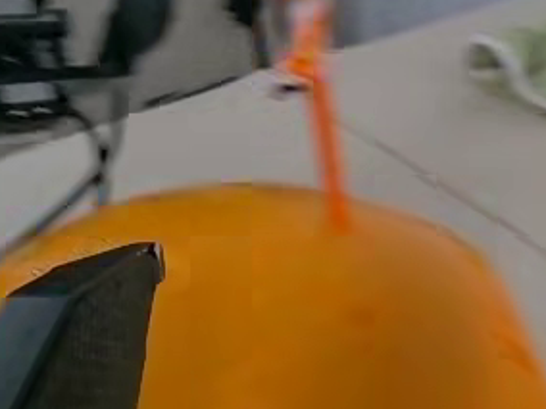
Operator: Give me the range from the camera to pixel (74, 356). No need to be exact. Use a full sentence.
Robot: Pixel (74, 356) lies at roughly 8 centimetres from the camera.
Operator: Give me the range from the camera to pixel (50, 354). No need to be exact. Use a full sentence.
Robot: Pixel (50, 354) lies at roughly 7 centimetres from the camera.
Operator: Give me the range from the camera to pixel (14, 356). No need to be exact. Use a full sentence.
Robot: Pixel (14, 356) lies at roughly 7 centimetres from the camera.
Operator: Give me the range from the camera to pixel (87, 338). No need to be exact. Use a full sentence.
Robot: Pixel (87, 338) lies at roughly 8 centimetres from the camera.
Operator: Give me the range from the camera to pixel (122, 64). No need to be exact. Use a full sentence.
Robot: Pixel (122, 64) lies at roughly 33 centimetres from the camera.
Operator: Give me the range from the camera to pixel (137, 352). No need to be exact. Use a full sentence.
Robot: Pixel (137, 352) lies at roughly 10 centimetres from the camera.
